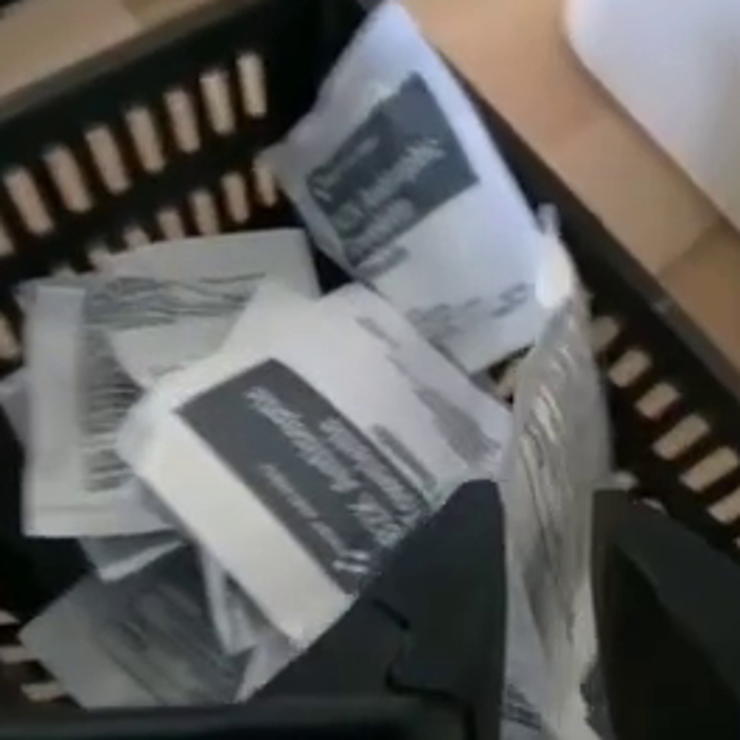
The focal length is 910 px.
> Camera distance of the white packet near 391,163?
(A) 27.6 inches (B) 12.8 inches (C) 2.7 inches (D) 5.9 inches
D
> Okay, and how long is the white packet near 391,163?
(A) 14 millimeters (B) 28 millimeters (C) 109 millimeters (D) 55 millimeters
D
